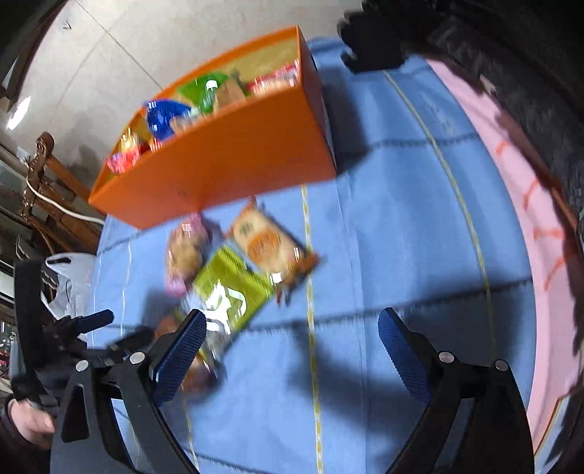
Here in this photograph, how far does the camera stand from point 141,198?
0.758 feet

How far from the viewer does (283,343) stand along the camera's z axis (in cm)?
18.3

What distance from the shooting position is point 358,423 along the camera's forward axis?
0.135m

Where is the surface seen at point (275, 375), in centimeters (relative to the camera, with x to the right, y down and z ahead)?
(-1.5, 11.3, 17.5)

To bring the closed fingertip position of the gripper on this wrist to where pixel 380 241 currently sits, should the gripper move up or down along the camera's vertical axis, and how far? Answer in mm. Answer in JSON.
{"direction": "up", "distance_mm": 42}

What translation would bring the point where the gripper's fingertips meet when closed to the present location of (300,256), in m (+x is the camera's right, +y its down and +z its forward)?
(0.005, -0.030, 0.052)

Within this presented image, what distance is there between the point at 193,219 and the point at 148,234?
0.453ft

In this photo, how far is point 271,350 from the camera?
0.185 m

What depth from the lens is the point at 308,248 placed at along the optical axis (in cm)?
20.4

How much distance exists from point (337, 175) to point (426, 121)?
0.142 meters

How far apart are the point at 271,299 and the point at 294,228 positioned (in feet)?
0.230

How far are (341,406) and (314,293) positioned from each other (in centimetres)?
10.2

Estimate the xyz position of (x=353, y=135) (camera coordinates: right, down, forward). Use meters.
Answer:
(0.071, -0.129, 0.230)

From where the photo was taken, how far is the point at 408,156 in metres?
0.198

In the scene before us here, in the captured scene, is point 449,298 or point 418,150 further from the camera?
point 418,150

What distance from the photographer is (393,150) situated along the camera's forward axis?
0.677 feet

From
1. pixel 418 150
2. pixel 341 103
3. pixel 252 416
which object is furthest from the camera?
pixel 341 103

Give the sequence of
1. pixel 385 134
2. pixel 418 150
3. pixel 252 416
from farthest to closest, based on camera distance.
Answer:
pixel 385 134 > pixel 418 150 > pixel 252 416

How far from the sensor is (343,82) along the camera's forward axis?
10.83 inches

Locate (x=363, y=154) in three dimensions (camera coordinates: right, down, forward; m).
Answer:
(0.076, -0.100, 0.217)

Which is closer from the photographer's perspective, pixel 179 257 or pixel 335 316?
pixel 335 316

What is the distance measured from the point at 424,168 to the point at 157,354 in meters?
0.251

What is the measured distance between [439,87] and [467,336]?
1.052 ft

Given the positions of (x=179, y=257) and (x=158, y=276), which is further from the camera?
(x=158, y=276)

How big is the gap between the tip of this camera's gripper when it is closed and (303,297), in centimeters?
6.2

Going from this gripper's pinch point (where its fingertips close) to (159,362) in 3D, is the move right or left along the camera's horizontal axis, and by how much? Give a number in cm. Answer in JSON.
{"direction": "left", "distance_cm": 5.1}

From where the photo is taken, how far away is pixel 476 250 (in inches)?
5.76
